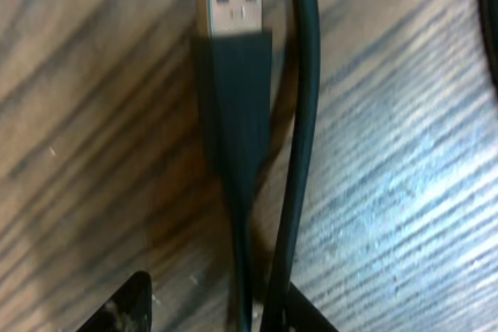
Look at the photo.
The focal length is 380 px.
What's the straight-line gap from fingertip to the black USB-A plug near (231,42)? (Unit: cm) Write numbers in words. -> Six centimetres
